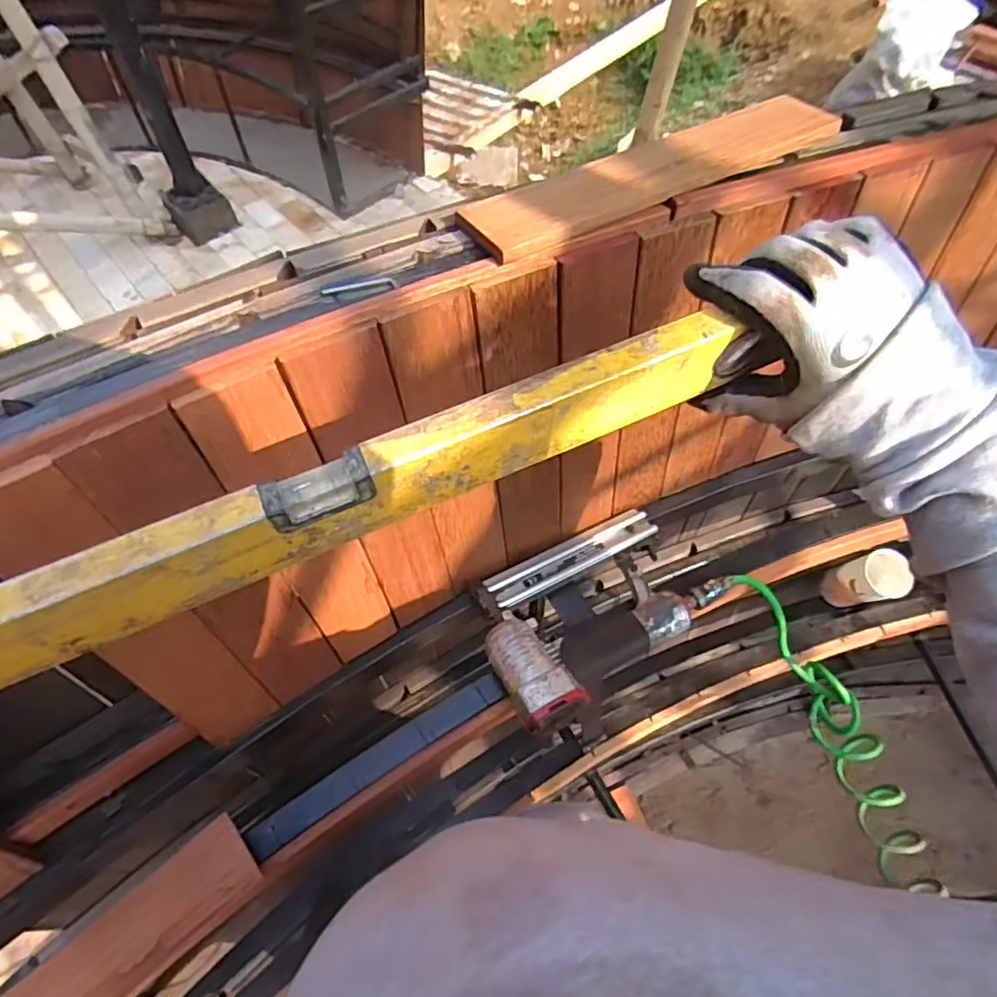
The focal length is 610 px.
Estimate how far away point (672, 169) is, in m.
0.466
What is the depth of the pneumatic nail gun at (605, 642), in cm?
61.3
